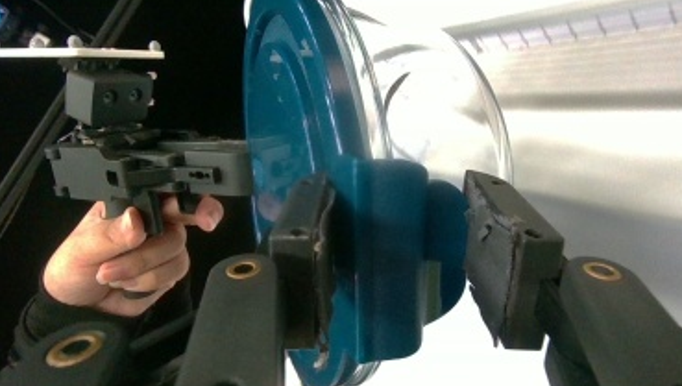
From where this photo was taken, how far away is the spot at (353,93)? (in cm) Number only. 11.1
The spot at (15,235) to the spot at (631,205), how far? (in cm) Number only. 125.6
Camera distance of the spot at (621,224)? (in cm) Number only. 26.9
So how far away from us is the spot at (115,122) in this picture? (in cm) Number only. 26.1
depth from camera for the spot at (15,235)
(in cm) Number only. 102.0
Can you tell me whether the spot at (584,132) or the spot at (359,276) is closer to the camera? spot at (359,276)
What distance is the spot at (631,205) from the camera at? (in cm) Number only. 25.7
